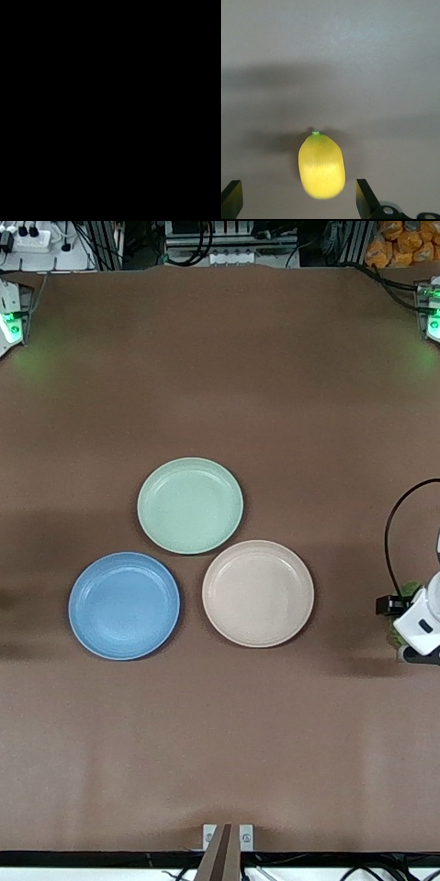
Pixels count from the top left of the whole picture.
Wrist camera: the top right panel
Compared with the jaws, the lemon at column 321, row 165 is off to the right.
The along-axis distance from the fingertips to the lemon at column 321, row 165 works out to 65 mm.
